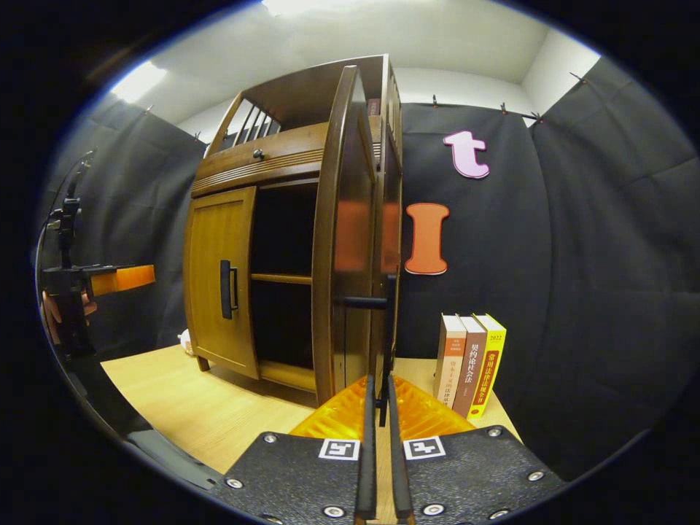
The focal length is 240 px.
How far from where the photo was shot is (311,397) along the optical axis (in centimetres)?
56.1

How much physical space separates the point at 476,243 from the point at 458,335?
543mm

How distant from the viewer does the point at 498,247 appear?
774mm

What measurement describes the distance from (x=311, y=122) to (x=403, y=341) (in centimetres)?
119.1

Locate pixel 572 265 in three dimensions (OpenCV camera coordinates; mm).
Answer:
(847, 3, 600)

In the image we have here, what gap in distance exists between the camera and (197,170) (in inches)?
21.92

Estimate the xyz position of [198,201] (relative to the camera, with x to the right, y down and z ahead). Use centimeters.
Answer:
(-43.4, -19.5, 54.6)

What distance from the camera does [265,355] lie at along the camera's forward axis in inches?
21.83

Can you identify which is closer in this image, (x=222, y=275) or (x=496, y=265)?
(x=222, y=275)

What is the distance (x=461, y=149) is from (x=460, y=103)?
0.407 m

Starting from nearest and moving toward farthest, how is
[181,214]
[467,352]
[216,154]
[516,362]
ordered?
1. [467,352]
2. [216,154]
3. [516,362]
4. [181,214]

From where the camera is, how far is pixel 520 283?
2.431 feet

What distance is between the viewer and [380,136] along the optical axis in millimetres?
394

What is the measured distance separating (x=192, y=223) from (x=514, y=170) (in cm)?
121.6

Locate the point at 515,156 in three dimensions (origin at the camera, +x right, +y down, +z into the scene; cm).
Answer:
(72.3, -55.5, 75.4)

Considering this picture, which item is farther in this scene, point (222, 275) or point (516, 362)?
point (516, 362)

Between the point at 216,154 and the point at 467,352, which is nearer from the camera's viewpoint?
the point at 467,352

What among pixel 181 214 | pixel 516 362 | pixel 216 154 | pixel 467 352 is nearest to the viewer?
pixel 467 352

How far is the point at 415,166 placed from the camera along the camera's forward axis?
0.866 metres

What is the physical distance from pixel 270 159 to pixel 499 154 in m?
0.933

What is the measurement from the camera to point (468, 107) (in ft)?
2.722

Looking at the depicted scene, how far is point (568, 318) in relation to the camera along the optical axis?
1.920ft

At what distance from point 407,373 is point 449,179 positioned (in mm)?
854
